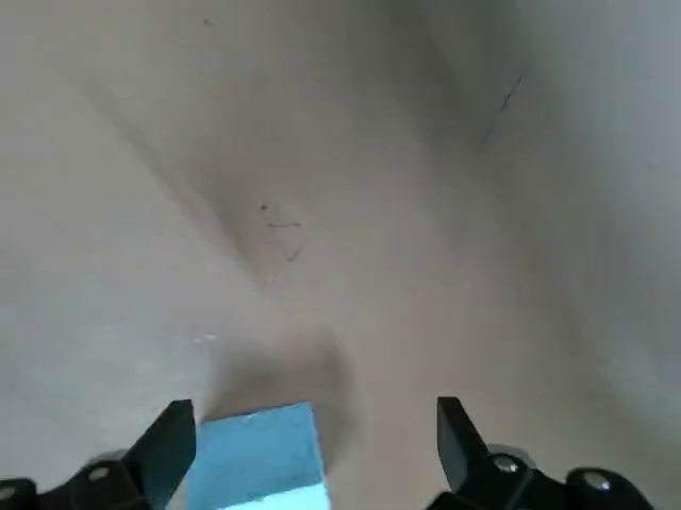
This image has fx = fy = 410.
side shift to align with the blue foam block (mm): 32 to the left
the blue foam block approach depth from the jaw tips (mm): 34
